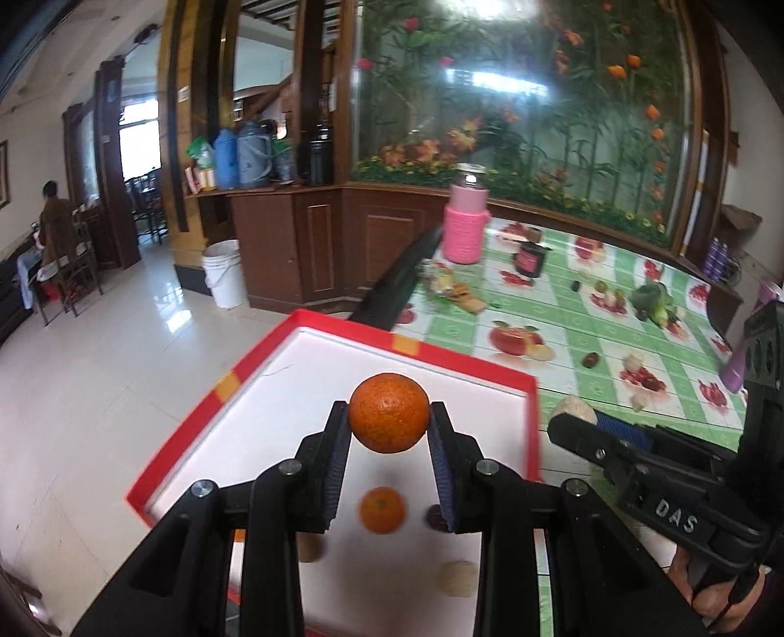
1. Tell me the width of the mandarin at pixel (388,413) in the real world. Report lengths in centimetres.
Around 3.1 centimetres across.
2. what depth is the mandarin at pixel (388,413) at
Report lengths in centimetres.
Around 10.4 centimetres.
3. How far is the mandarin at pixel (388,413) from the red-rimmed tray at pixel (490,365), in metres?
Close to 0.198 metres.
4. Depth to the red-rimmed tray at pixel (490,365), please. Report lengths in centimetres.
I'd say 27.6 centimetres.
